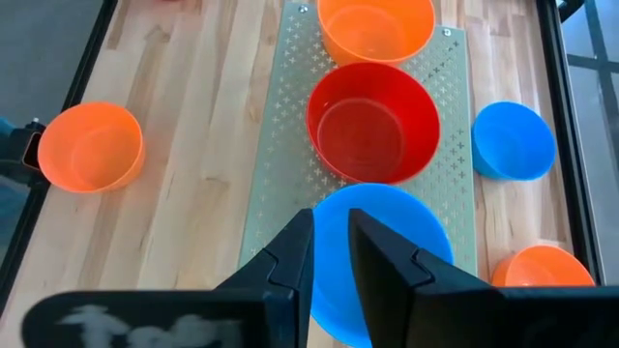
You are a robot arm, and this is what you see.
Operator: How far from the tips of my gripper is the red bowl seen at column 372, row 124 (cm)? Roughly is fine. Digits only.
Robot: 22
